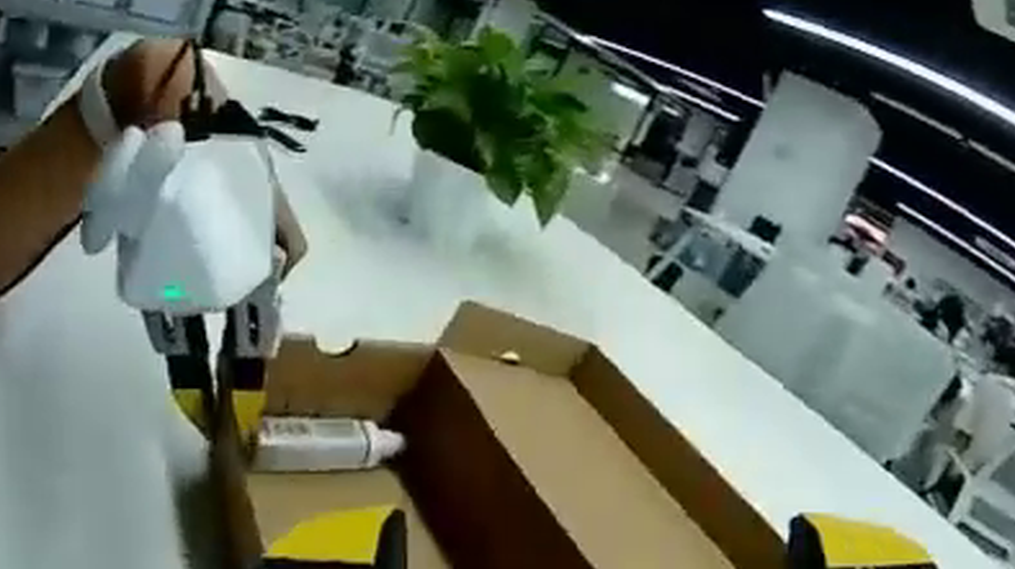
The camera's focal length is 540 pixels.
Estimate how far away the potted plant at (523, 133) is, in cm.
78.6
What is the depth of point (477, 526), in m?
0.312
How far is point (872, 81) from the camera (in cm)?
448.6
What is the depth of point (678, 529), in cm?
34.3
